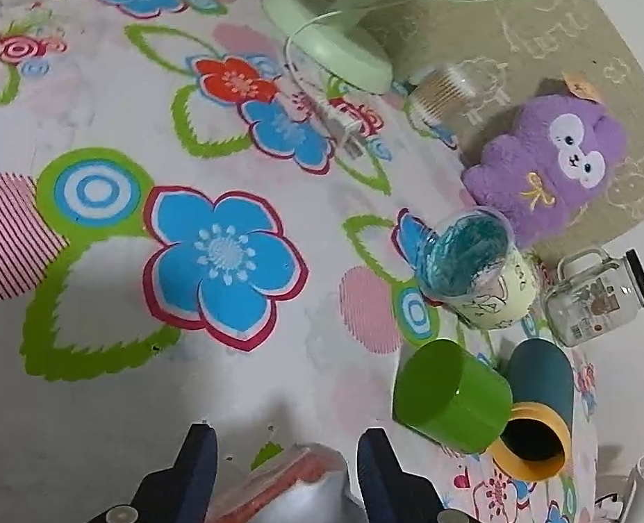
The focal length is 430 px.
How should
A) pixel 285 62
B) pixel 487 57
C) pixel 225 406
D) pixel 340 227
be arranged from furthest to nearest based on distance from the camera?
pixel 487 57
pixel 285 62
pixel 340 227
pixel 225 406

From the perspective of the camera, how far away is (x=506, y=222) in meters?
0.27

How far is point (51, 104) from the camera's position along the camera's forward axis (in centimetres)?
17.2

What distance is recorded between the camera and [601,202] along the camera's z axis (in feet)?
1.65

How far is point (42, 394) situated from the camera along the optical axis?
115 mm

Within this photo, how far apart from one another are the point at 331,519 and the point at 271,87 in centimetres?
29.2

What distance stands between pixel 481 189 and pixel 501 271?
0.23 m

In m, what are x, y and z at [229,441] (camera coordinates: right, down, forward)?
(-0.036, 0.069, 0.152)

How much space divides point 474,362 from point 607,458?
0.83 m

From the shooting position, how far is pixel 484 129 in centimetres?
52.2

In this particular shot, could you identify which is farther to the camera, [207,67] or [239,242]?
[207,67]

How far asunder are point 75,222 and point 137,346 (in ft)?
0.19

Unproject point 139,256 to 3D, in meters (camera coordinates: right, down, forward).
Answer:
(-0.075, -0.004, 0.167)

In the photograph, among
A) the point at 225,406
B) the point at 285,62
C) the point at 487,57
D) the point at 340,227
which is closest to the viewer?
the point at 225,406

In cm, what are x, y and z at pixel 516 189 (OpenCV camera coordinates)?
(21.7, -8.6, 44.1)

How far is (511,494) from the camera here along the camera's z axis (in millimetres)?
262

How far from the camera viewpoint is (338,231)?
264 mm

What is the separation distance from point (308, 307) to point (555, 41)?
474mm

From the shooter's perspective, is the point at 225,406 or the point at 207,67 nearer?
the point at 225,406

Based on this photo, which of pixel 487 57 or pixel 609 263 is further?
pixel 487 57

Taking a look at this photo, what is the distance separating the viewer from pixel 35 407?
0.11 meters

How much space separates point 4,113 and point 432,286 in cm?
28.3

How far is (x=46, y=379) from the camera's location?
11.9 cm
